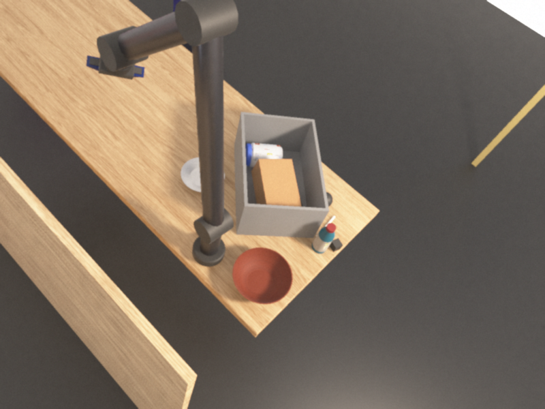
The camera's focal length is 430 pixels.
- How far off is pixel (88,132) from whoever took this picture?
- 4.9 feet
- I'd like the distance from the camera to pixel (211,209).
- 3.6 feet
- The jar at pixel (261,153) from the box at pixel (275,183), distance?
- 0.6 feet
